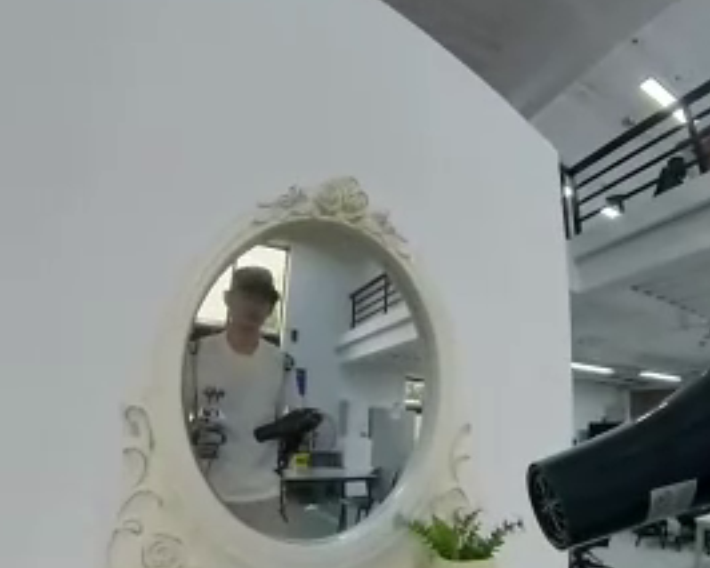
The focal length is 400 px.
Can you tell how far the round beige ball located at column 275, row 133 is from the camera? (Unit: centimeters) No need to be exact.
No round beige ball in view, so I can't say.
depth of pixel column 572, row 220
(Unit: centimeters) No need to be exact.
about 340 centimeters
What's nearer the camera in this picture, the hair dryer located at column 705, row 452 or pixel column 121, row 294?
the hair dryer located at column 705, row 452
